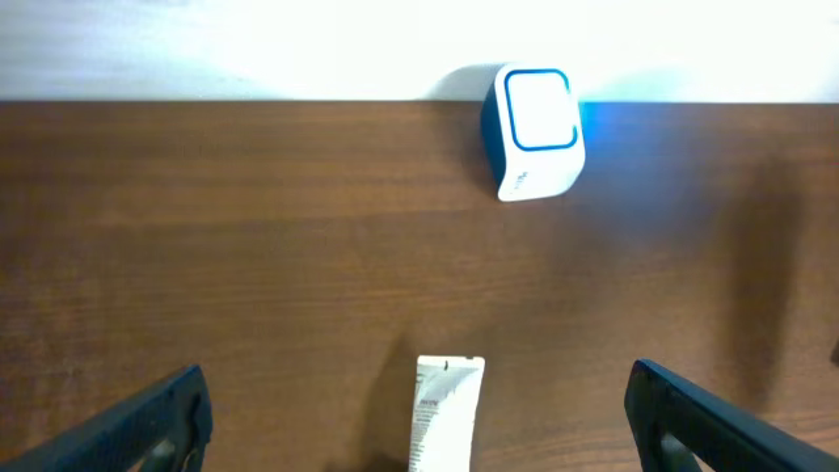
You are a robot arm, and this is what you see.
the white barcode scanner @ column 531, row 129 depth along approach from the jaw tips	15 inches
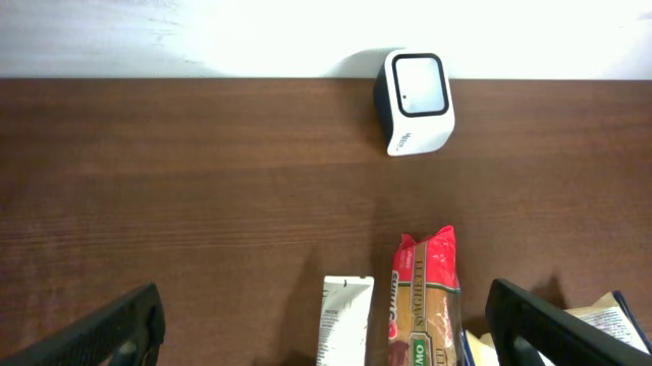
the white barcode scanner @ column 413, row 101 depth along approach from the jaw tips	15 inches
